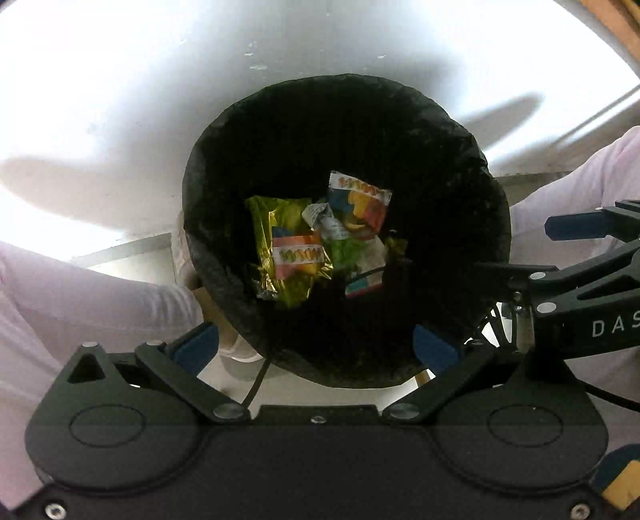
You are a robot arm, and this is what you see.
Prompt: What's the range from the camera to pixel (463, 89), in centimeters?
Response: Approximately 29.5 centimeters.

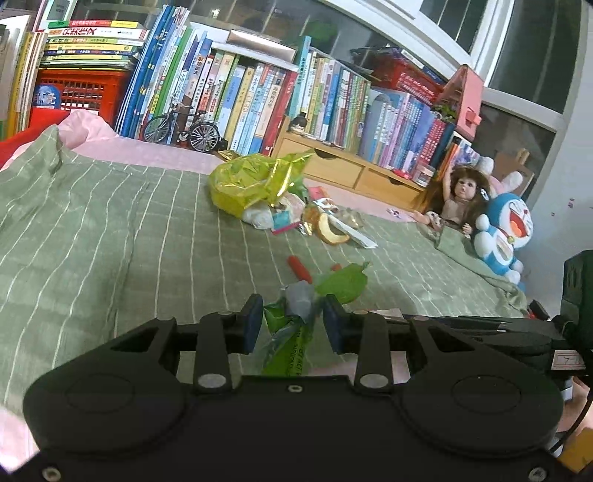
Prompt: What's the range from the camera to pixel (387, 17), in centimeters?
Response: Approximately 64.0 centimeters.

